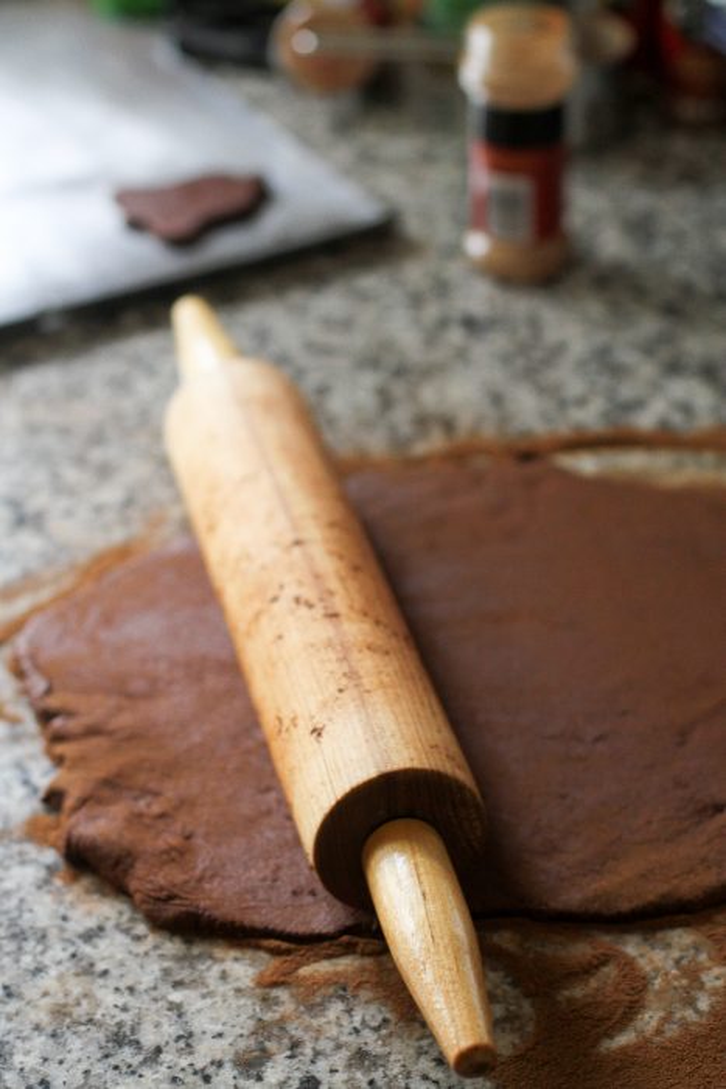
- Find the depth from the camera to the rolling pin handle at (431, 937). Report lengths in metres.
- 0.685 metres
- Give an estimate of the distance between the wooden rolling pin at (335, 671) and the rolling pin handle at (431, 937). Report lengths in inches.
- 4.4 inches
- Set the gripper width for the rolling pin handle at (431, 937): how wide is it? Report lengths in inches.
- 1.2 inches
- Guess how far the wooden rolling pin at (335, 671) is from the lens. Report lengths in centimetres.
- 74.6 centimetres
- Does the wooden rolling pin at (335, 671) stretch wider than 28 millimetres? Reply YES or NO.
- YES
